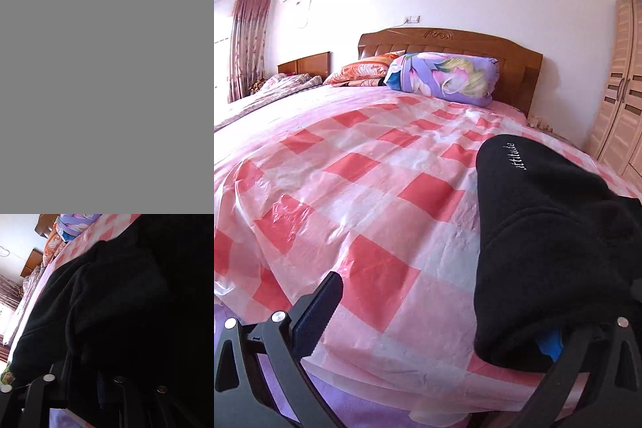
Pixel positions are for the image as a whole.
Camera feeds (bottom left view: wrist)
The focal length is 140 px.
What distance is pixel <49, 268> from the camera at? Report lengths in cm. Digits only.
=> 145
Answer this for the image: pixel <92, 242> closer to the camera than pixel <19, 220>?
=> yes
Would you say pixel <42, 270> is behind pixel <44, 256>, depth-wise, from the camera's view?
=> yes
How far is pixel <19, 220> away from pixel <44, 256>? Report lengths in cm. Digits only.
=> 116
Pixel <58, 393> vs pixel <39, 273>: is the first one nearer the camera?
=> yes
